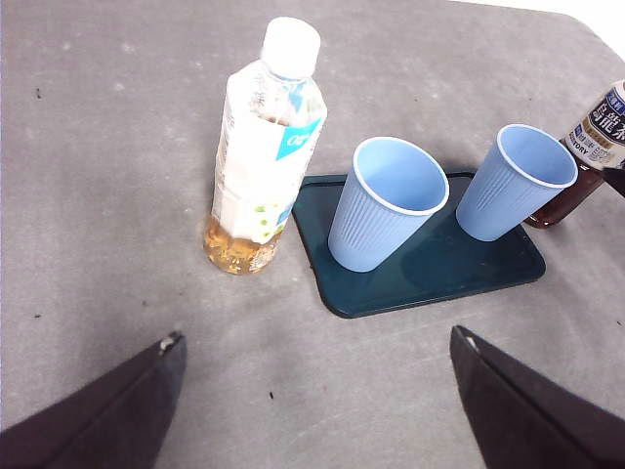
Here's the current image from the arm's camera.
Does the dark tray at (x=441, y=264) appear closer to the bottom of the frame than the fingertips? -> No.
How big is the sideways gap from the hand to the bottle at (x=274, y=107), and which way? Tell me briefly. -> 27 millimeters to the left, more or less.
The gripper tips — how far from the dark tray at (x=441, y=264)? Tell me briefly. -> 351 millimeters.
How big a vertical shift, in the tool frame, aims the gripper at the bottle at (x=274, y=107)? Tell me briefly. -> Just 50 millimeters up.
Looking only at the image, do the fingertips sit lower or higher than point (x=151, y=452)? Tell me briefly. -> The fingertips are higher in the image.
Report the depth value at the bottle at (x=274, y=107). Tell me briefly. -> Around 254 millimeters.
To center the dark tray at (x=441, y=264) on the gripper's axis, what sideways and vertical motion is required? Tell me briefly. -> It's 123 millimeters to the right and 115 millimeters down.
